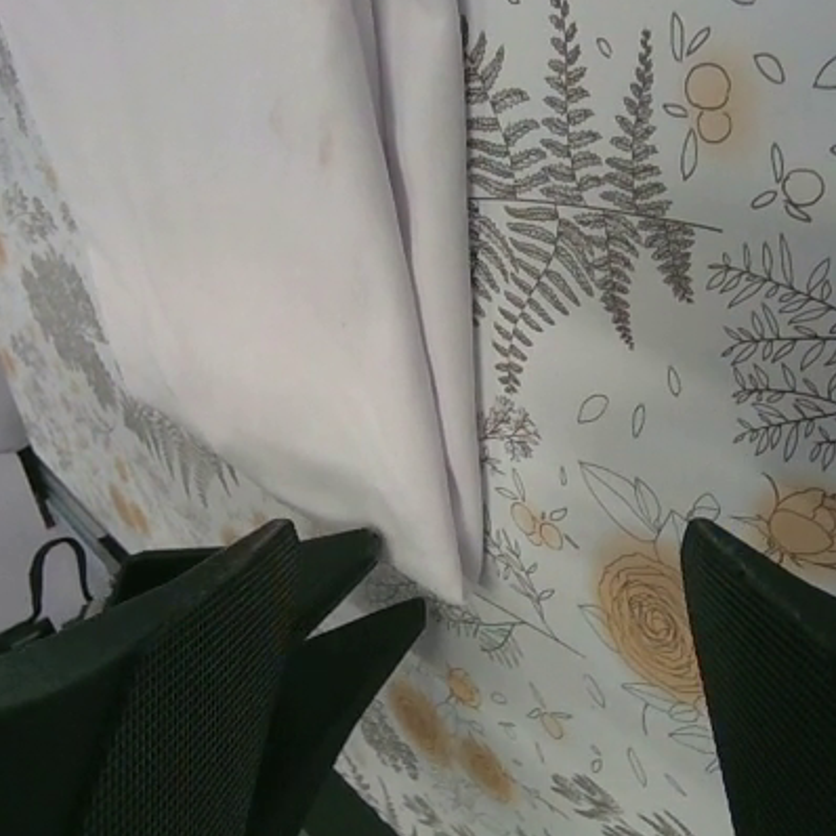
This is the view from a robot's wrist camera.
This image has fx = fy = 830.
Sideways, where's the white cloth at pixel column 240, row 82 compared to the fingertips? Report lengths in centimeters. The side offset from the fingertips to the white cloth at pixel column 240, row 82 works out to 6.8 cm left.
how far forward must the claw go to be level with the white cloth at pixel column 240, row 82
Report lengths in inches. To be level with the white cloth at pixel column 240, row 82, the gripper must still advance 5.1 in.
